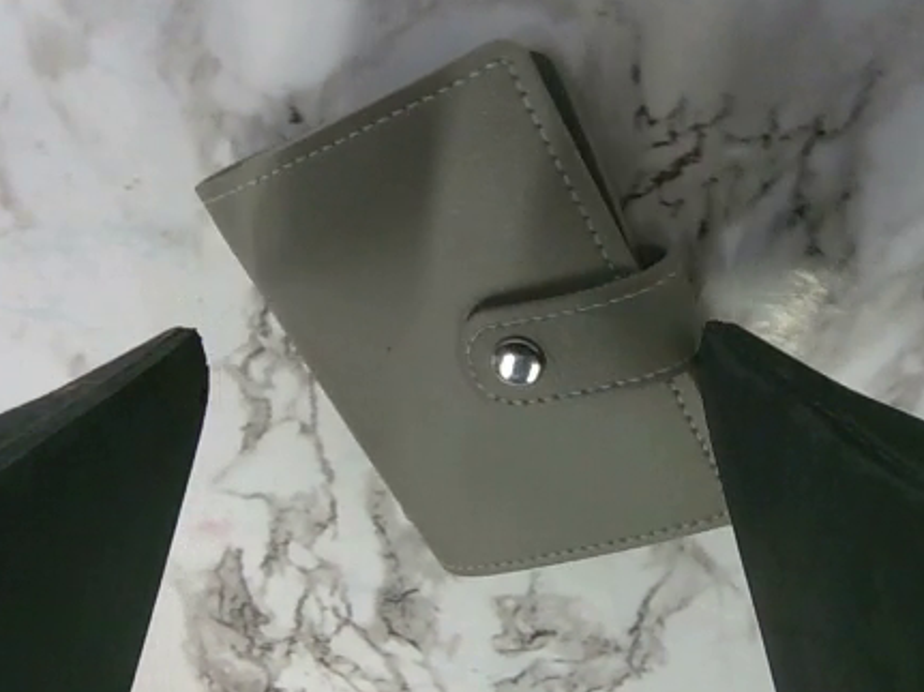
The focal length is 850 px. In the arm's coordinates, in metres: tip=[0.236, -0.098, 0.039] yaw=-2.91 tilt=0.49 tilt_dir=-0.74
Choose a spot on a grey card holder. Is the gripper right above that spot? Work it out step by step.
Grey card holder: pixel (438, 249)
Where the gripper would land: (466, 314)
Gap right in the image ≈ -0.005 m
Gap up in the image ≈ 0.012 m
Image right, in the arm's axes = (cos(yaw), sin(yaw)) = (cos(-2.91), sin(-2.91)) = (-0.973, -0.230)
Image up, in the arm's axes = (-sin(yaw), cos(yaw)) = (0.230, -0.973)
Move = gap right × image right + gap up × image up = -0.005 × (-0.973, -0.230) + 0.012 × (0.230, -0.973) = (0.008, -0.011) m
Target = tip + move = (0.236, -0.098) + (0.008, -0.011) = (0.244, -0.109) m
Distance to move = √(0.008² + (-0.011)²) = 0.014 m
Lined up (within 0.02 m)? 0.014 < 0.02, so yes
